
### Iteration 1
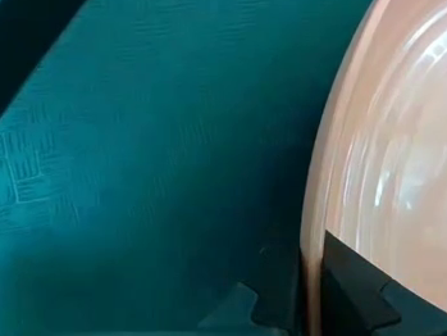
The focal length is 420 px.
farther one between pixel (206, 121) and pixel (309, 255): pixel (206, 121)

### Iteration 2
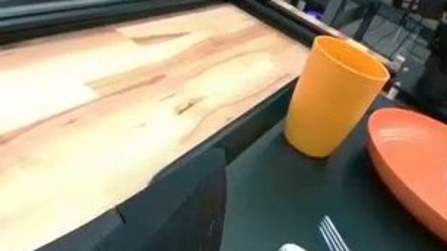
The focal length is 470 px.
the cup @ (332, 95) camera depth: 418 mm
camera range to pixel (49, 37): 467 mm
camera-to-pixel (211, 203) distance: 94 mm
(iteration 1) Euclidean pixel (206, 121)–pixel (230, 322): 104 mm
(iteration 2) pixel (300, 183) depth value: 411 mm
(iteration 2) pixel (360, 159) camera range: 487 mm
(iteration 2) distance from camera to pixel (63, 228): 291 mm
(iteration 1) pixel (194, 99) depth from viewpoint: 156 mm
